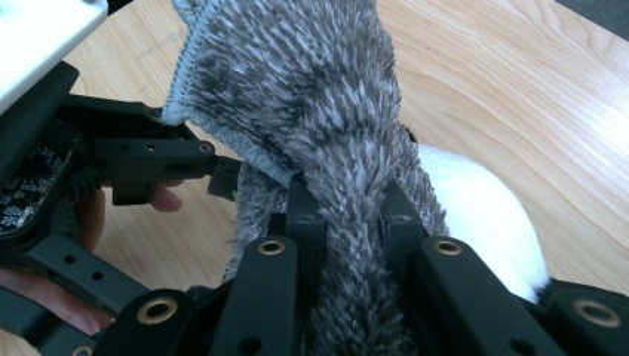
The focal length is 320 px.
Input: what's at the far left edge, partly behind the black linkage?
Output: A person's hand
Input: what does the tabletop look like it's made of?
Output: Light wood or wood laminate
Input: Camera-to-spot at (x=540, y=86) range? Measure in centimeters. A rough figure will do. Don't use digits.
Output: Twenty-four centimetres.
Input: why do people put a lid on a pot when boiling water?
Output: It traps heat so the water boils faster.
Input: Estimate how far from the lens the spot at (x=536, y=21) is. Measure in centimeters. A rough figure will do. Don't use digits.
Output: Twenty-six centimetres.
Input: Am I right that the spot at (x=539, y=189) is closer to the camera than the grey fuzzy cloth at (x=312, y=97), or not? (yes/no)
Output: No.
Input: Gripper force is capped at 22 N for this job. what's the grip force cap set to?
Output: 22 N
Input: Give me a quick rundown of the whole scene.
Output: A black gripper is holding a fuzzy grey cloth over a light wood-grain table. A smooth white rounded object with some black on it is partly hidden behind the cloth on the right. Fingers of a hand show on the left near the gripper's black linkage and a circuit board.
Input: Using depth, how far is the spot at (x=55, y=304) from the grey fuzzy cloth at (x=312, y=97)? Measure in centimeters. A rough figure will do. Don't use digits.
Output: Eleven centimetres.
